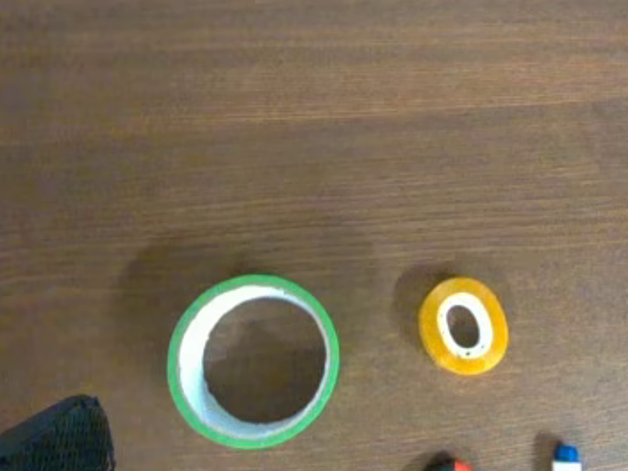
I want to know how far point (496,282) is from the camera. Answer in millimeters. 364mm
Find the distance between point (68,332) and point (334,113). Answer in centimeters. 21.6cm
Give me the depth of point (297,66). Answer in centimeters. 40.7cm
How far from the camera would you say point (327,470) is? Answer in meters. 0.347m
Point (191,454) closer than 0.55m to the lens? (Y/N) Y
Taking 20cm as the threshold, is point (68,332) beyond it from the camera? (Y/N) Y
